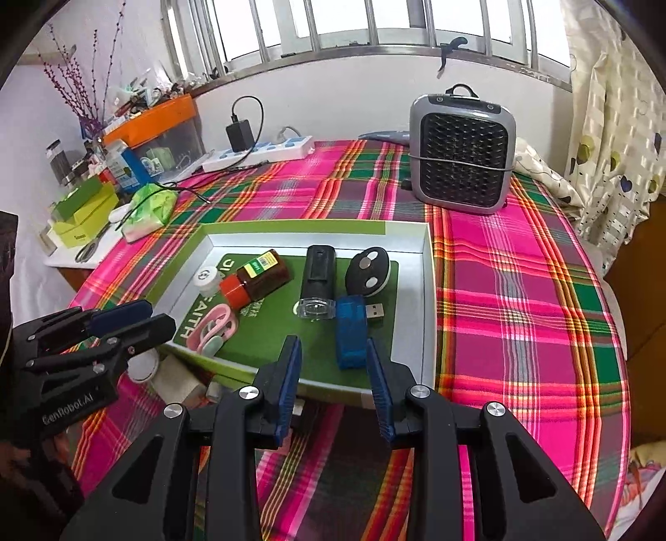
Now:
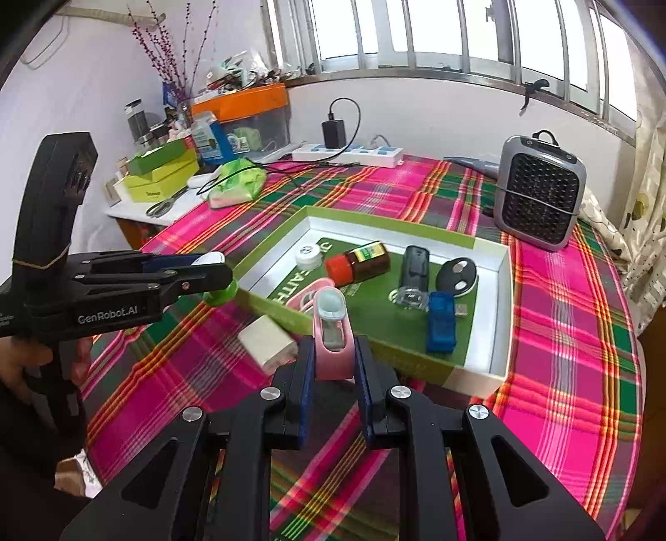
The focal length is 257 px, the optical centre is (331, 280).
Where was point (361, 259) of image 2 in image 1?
[253, 275]
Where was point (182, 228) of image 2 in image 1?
[105, 270]
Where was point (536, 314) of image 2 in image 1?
[476, 294]
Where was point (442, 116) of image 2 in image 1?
[353, 94]
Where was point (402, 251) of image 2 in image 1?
[305, 253]
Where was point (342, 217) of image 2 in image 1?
[239, 228]
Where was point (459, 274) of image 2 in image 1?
[368, 269]
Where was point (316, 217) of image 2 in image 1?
[215, 234]
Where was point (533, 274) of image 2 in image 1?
[467, 246]
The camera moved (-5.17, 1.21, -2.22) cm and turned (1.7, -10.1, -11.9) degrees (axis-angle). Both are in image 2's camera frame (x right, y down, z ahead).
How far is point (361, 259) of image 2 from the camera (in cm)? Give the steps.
Same point in image 1: (253, 275)
Lens distortion: small
Without the rotation = (253, 275) rotated by (-1.7, 10.1, 11.9) degrees = (302, 272)
Parallax in x = 302 - 361 = -59 px
Pixels from centre = 302 - 331 = -29 px
Depth = (focal length * move right - pixels from centre * move ahead) / parallax = (257 * (-5.17) - (-29) * (-2.22)) / (-59) = (-1328.69 - 64.38) / (-59) = -1393.07 / (-59) = 23.6 cm
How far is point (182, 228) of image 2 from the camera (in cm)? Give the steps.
Same point in image 1: (105, 270)
Lens distortion: too large to triangulate
Depth ~ 40.4 cm
